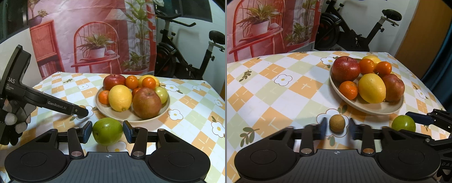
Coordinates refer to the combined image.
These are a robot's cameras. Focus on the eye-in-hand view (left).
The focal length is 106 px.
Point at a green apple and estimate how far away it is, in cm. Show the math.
Pixel: (107, 131)
Opposite edges: (104, 117), (111, 145)
Size in pixels = √((111 - 104)² + (145 - 117)²) = 29 px
True size ≈ 3.8 cm
Depth = focal length · true size / size in pixels = 106 · 3.8 / 29 = 13.9 cm
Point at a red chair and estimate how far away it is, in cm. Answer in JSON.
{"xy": [96, 60], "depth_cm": 89.5}
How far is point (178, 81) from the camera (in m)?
0.361
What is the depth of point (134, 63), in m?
1.071
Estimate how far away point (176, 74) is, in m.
1.064
